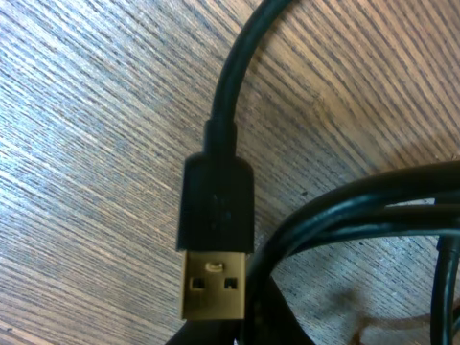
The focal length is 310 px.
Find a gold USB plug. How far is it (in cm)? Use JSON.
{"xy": [213, 268], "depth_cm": 6.5}
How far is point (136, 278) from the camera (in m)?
0.109
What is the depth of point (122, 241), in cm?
10.3
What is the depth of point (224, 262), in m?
0.065
